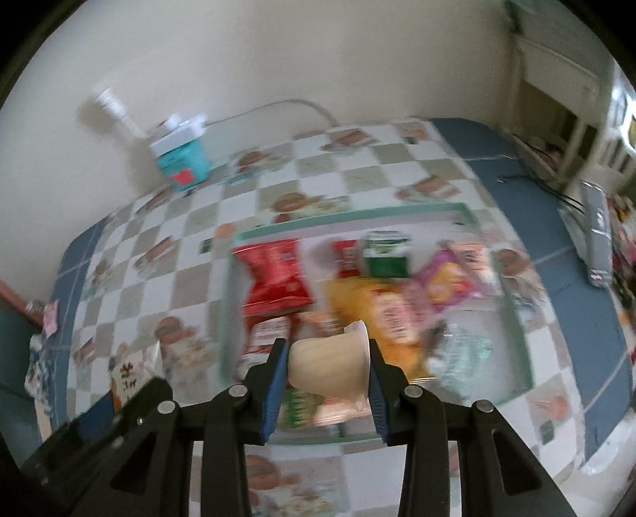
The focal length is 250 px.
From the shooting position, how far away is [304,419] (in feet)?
0.56

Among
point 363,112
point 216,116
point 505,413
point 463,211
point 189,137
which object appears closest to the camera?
point 505,413

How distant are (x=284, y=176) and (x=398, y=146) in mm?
208

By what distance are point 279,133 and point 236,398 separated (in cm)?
49.5

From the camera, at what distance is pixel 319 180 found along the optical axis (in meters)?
0.35

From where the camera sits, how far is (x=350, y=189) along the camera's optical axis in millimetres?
333

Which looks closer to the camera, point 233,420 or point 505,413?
point 233,420

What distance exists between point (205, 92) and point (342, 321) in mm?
456

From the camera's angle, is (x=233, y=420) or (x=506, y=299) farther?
(x=506, y=299)

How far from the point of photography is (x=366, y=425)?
19.0 centimetres

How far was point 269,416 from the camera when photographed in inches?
2.81

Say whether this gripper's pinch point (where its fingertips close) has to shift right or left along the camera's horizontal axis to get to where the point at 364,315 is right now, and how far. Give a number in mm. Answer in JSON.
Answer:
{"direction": "right", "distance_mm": 29}

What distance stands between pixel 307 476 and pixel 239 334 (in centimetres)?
16.2

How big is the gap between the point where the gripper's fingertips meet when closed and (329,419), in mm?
77

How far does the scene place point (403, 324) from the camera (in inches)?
6.51

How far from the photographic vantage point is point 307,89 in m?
0.36

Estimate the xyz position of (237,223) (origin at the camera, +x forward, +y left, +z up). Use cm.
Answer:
(33.4, 12.2, 8.2)

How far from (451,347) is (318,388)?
0.460ft

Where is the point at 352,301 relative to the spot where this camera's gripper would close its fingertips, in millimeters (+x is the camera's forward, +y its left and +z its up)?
(53, -22, 21)

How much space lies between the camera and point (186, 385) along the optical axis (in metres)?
0.23

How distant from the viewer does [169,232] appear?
35.8 cm

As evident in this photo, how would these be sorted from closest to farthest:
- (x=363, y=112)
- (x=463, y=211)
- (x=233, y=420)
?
(x=233, y=420) → (x=463, y=211) → (x=363, y=112)

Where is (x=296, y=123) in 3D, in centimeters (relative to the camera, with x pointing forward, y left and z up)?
(41.7, 5.1, 31.4)

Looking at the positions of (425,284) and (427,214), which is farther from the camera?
(427,214)

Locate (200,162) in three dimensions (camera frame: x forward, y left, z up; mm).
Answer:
(389, 234, 226)

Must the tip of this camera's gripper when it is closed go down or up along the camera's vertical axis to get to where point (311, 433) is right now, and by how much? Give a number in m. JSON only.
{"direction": "down", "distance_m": 0.100}

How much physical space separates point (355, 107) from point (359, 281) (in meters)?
0.41
